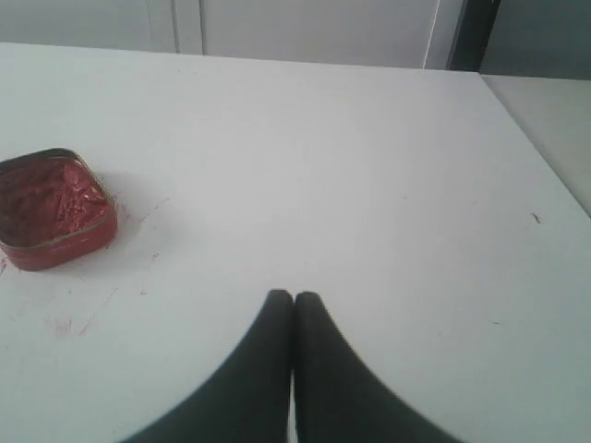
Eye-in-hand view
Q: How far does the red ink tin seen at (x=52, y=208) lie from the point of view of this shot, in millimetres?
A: 384 mm
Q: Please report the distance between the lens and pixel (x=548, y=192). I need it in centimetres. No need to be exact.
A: 44 cm
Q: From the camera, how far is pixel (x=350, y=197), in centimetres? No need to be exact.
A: 42 cm
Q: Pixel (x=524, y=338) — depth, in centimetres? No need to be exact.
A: 31 cm
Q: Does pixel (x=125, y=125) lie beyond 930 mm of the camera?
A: no
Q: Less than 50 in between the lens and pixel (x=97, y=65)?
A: yes
